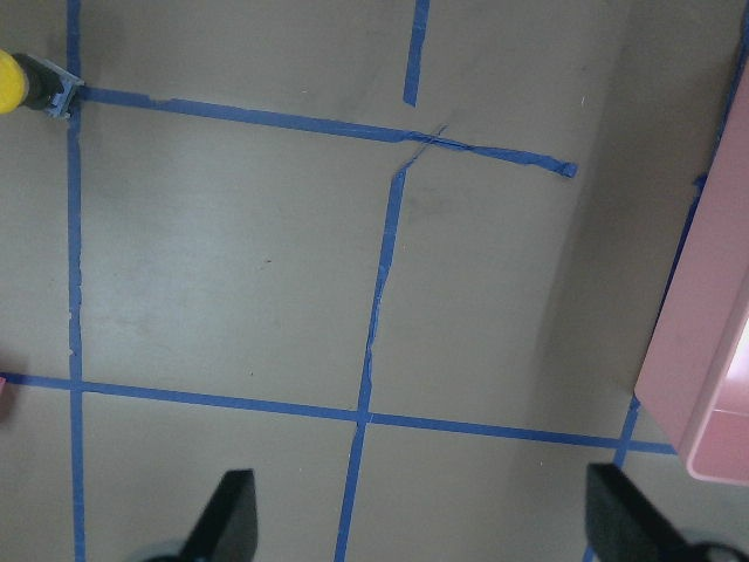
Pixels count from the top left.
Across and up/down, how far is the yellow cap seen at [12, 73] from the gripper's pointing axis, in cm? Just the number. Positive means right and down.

-23.0, -16.5

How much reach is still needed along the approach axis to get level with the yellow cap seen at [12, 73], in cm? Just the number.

17.5

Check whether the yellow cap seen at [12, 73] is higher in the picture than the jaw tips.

yes

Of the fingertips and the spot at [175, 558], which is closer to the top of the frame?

the fingertips

